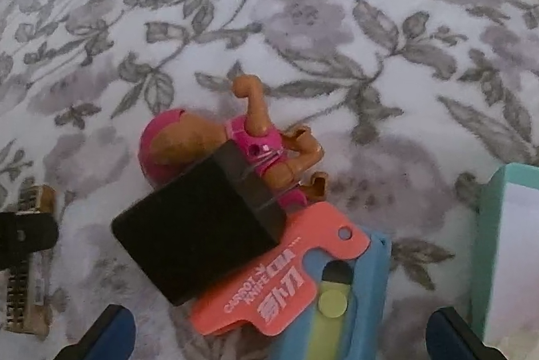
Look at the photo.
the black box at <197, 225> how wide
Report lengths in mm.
38 mm
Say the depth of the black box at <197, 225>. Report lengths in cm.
11.2 cm
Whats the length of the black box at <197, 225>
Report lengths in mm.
54 mm
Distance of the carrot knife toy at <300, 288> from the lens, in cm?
12.1 cm
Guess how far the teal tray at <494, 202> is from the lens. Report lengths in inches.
4.7 in
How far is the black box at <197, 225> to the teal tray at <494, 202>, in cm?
11.1 cm
